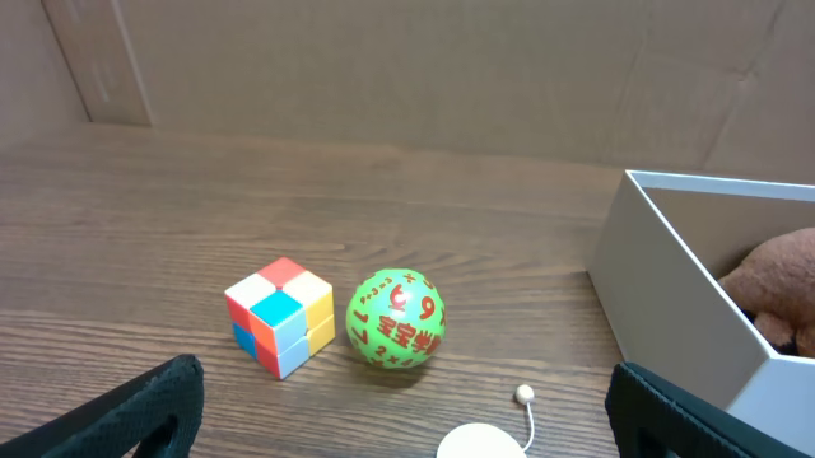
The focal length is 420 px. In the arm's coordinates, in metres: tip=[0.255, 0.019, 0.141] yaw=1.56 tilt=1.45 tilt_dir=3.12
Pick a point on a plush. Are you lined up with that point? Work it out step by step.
Plush: at (777, 286)
Going straight down, the gripper lands: below the picture
Offset right in the picture ≈ 0.277 m
Offset up in the picture ≈ 0.166 m
Picture right, in the arm's axes = (cos(yaw), sin(yaw)) = (cos(1.56), sin(1.56)) = (0.011, 1.000)
Picture up, in the arm's axes = (-sin(yaw), cos(yaw)) = (-1.000, 0.011)
Move = offset right × picture right + offset up × picture up = 0.277 × (0.011, 1.000) + 0.166 × (-1.000, 0.011) = (-0.163, 0.279) m
Target = tip + move = (0.255, 0.019) + (-0.163, 0.279) = (0.092, 0.298) m
Length of the move = √((-0.163)² + 0.279²) = 0.323 m
Lined up (within 0.02 m)? 0.323 ≥ 0.02, so no
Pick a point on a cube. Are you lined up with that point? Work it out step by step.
Cube: at (282, 316)
Going straight down, the gripper lands: below the picture
Offset right in the picture ≈ -0.068 m
Offset up in the picture ≈ 0.118 m
Picture right, in the arm's axes = (cos(yaw), sin(yaw)) = (cos(1.56), sin(1.56)) = (0.011, 1.000)
Picture up, in the arm's axes = (-sin(yaw), cos(yaw)) = (-1.000, 0.011)
Move = offset right × picture right + offset up × picture up = -0.068 × (0.011, 1.000) + 0.118 × (-1.000, 0.011) = (-0.119, -0.067) m
Target = tip + move = (0.255, 0.019) + (-0.119, -0.067) = (0.136, -0.048) m
Length of the move = √((-0.119)² + (-0.067)²) = 0.137 m
Lined up (within 0.02 m)? 0.137 ≥ 0.02, so no
